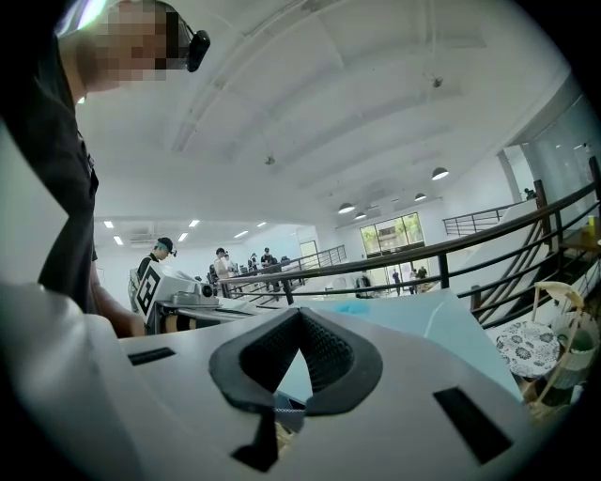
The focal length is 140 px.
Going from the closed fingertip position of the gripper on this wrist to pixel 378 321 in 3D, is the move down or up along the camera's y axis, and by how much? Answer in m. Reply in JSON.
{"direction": "down", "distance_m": 0.392}

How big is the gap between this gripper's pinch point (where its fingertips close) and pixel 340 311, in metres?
0.913

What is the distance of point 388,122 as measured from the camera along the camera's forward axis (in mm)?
2536

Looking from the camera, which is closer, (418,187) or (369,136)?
(369,136)

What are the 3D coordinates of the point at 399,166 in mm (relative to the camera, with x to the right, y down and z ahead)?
(3777, -2686, 4265)

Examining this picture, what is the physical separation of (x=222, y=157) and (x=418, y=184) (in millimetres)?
7677

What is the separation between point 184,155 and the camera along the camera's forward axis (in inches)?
87.04

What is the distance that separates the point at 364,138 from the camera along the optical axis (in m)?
3.117

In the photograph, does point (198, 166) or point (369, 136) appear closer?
point (198, 166)

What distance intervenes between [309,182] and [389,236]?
197.39 inches

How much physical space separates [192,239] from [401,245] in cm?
1028.6

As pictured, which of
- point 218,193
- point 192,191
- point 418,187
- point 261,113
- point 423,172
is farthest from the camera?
point 418,187

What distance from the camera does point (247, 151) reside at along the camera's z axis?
9.651 ft

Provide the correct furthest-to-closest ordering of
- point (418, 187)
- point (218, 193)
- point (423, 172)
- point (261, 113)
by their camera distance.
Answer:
point (418, 187)
point (423, 172)
point (218, 193)
point (261, 113)

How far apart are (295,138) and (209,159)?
80.16 inches

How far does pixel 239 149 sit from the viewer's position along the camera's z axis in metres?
2.790

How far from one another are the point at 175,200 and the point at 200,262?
461.4 cm

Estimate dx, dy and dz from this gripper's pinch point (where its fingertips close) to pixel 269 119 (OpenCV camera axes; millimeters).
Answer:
(-529, -2351, 2124)

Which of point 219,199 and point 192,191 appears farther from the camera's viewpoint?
point 219,199

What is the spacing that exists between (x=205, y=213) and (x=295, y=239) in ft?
12.626

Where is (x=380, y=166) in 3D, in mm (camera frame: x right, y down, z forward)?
(2945, -2568, 4297)

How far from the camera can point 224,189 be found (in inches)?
122.94

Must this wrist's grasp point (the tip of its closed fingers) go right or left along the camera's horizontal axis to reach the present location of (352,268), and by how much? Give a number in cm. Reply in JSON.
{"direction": "right", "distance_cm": 45.8}

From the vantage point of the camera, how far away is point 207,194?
2.800 meters

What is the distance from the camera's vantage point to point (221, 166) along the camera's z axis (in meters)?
2.977

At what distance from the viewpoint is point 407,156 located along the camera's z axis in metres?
3.699

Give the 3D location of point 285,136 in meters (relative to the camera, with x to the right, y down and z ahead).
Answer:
(-0.268, -2.318, 2.798)
